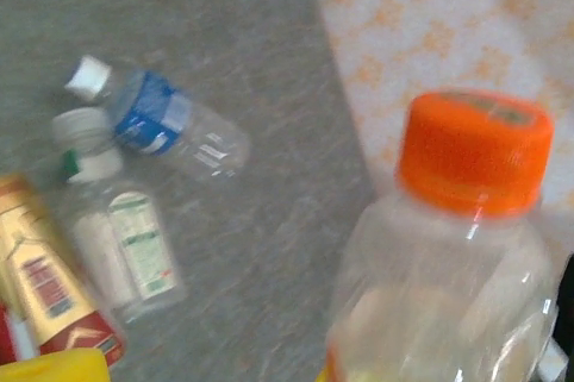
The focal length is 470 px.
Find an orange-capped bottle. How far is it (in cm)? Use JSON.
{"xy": [448, 285], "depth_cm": 10.3}
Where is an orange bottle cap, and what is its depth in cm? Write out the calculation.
Position in the image: (474, 155)
Endpoints: (403, 139), (546, 167)
Span in pixels = √((546 - 403)² + (167 - 139)²) = 146 px
True span ≈ 2.9 cm
Distance from the camera = focal length × true span / span in pixels = 470 × 2.9 / 146 = 9.3 cm
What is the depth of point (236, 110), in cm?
54.3
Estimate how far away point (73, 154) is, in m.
0.34
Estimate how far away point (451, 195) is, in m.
0.10
